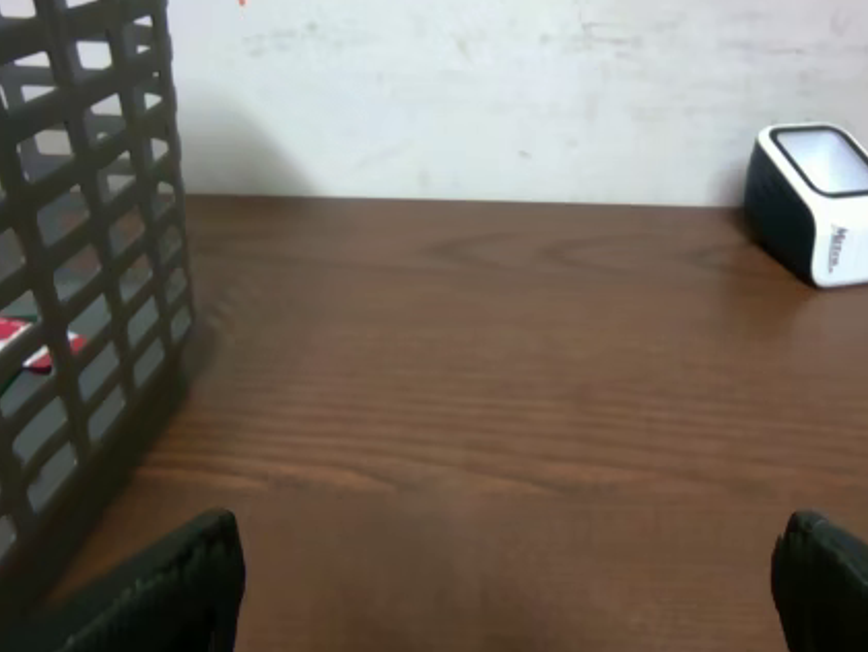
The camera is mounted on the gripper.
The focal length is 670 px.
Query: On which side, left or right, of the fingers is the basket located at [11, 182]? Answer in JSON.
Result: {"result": "left"}
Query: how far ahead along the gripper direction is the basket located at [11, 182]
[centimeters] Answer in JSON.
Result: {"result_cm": 12.4}
